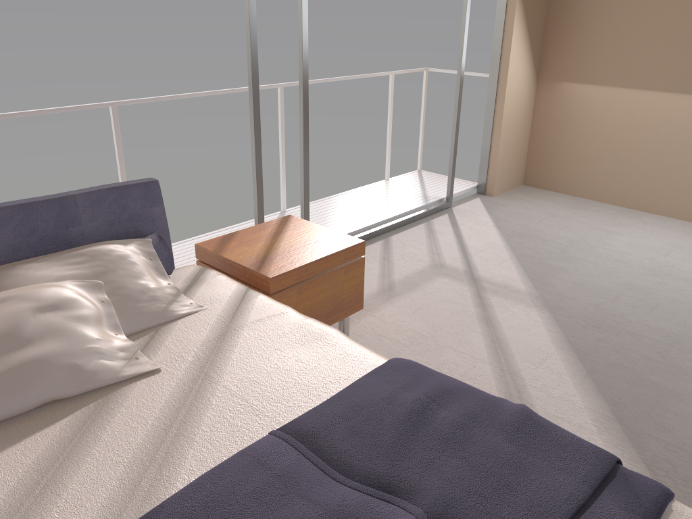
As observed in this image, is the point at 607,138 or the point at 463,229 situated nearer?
the point at 463,229

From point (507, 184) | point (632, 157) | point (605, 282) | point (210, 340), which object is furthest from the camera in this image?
point (507, 184)

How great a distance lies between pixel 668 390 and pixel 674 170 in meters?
2.86

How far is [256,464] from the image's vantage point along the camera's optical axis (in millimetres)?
1509

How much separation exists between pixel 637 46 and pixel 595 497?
181 inches

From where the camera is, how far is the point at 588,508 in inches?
55.5

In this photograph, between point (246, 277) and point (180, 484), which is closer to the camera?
point (180, 484)

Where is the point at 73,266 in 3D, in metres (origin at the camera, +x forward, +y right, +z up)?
(2.15, -0.98, -0.03)

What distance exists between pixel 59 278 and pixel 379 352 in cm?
160

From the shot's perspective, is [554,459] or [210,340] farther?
[210,340]

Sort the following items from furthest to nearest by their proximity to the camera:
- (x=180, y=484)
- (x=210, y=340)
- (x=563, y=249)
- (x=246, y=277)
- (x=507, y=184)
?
(x=507, y=184)
(x=563, y=249)
(x=246, y=277)
(x=210, y=340)
(x=180, y=484)

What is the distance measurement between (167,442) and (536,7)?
196 inches

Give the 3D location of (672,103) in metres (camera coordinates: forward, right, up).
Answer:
(4.90, 2.67, 1.28)

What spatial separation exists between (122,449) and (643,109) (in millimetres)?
4985

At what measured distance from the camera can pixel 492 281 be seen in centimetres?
391

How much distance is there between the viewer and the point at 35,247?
2268 mm

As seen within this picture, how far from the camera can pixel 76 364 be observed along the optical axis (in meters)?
1.79

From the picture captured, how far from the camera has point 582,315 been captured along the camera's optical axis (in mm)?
3497

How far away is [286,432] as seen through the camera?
1.63 m

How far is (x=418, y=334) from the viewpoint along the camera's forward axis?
326 cm

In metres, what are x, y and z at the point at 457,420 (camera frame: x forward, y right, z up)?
(1.65, 0.31, -0.44)

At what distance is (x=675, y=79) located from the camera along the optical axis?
4.84 metres

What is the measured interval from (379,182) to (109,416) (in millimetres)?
4282
